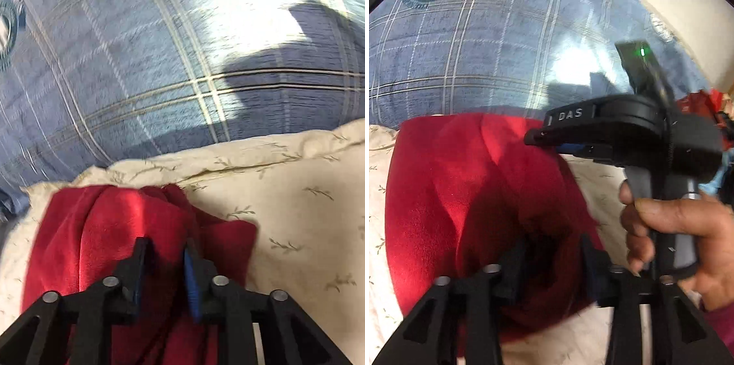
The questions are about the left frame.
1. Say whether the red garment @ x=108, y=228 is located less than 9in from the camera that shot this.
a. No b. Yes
b.
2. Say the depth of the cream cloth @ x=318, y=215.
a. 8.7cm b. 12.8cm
b.
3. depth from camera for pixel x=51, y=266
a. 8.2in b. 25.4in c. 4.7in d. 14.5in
c.
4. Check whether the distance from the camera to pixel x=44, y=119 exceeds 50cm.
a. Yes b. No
b.
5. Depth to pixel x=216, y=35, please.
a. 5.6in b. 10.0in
a.
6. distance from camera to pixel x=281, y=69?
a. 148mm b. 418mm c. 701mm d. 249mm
a.
